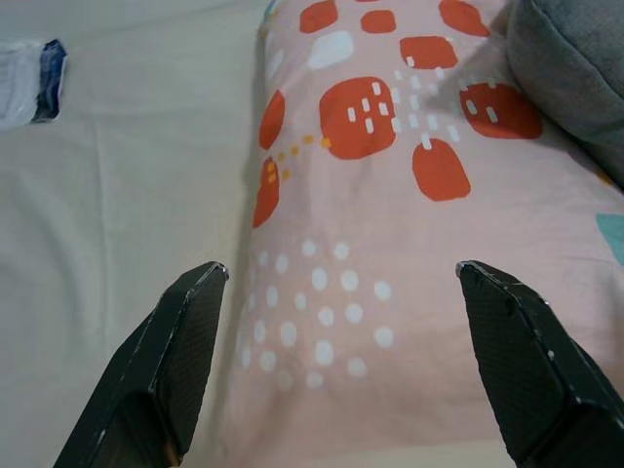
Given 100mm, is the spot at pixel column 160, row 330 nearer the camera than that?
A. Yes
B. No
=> A. Yes
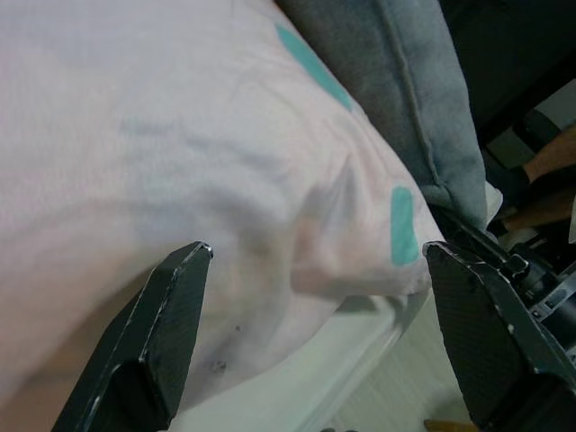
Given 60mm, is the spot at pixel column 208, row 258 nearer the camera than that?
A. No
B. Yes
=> A. No
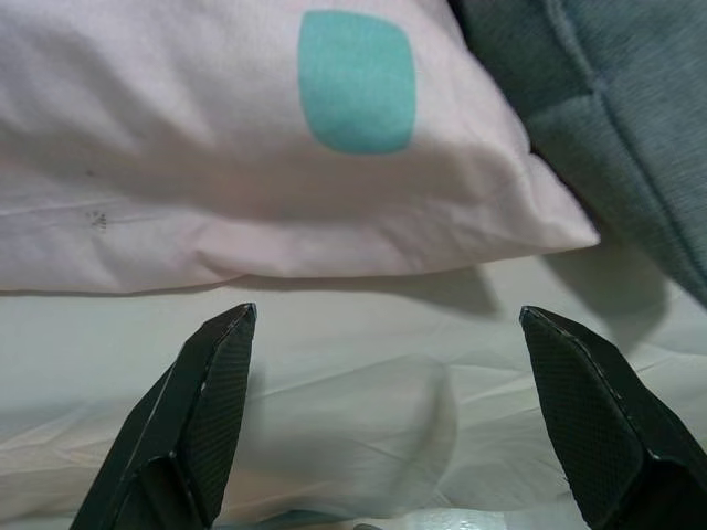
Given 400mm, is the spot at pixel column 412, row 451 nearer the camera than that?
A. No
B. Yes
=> B. Yes
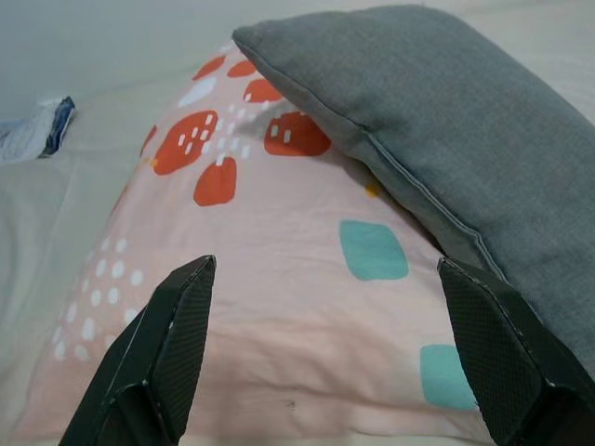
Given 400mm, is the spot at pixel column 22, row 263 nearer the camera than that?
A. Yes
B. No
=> B. No
